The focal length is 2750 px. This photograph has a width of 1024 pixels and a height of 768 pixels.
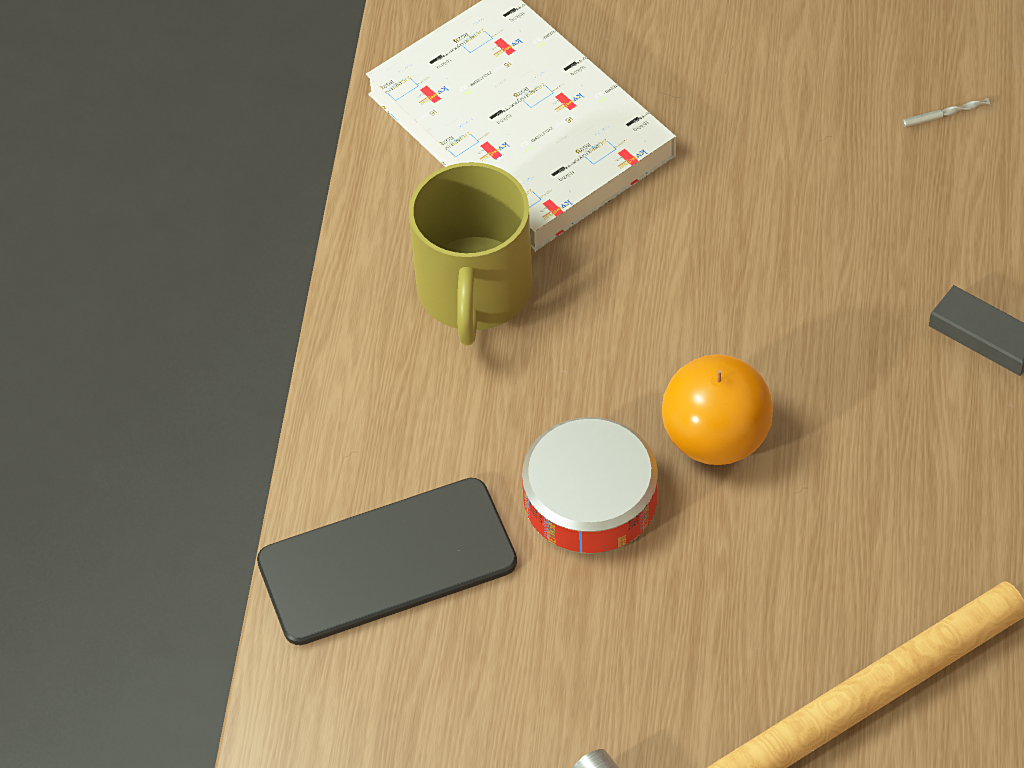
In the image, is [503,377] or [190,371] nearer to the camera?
[503,377]

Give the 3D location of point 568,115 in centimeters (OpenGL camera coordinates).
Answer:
(3.9, 18.6, -189.9)

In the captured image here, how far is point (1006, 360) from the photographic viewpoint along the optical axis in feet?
5.85

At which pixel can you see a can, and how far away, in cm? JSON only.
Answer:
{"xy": [590, 485], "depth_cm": 171.2}

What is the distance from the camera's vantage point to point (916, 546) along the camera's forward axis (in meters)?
1.72

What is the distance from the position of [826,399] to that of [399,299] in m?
0.29

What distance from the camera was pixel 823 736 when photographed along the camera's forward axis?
1626mm

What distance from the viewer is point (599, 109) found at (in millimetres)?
1901

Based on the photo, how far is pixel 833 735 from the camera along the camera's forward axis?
5.350ft

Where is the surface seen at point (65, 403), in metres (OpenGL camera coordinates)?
(-0.441, -0.019, -2.711)

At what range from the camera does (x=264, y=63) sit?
2.95 m

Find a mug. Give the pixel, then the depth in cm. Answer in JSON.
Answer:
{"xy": [471, 224], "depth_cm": 185.3}

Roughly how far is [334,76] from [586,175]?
1115 millimetres

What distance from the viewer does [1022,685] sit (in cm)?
166.1

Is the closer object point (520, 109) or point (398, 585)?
point (398, 585)

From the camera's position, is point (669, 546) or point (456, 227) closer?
point (669, 546)

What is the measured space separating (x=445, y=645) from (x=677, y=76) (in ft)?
1.58

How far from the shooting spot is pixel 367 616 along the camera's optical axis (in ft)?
5.56

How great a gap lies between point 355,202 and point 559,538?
0.32 metres
